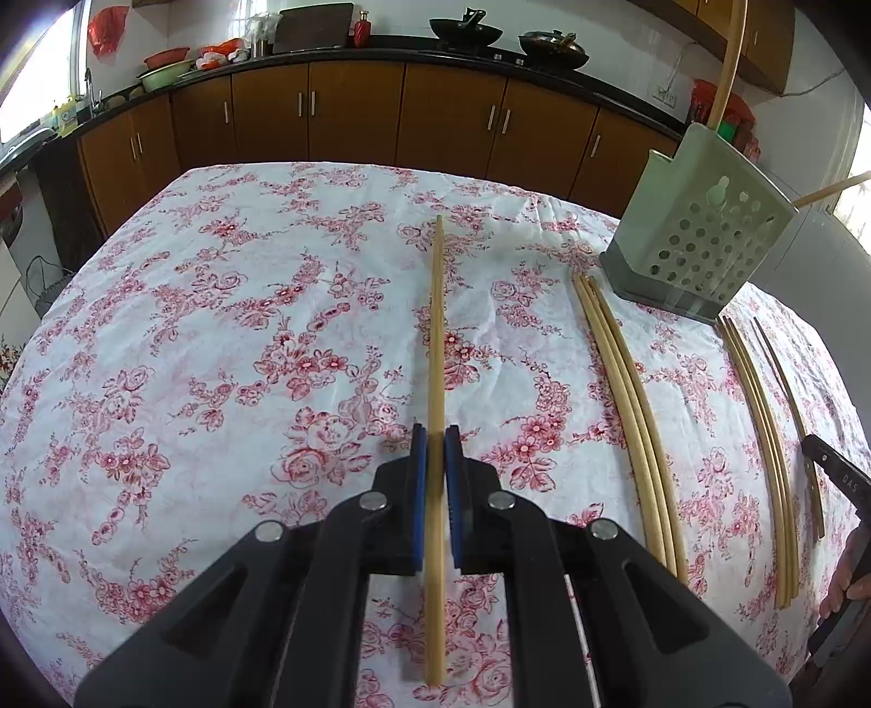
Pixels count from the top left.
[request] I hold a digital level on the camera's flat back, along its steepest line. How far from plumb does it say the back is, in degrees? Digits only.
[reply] 51
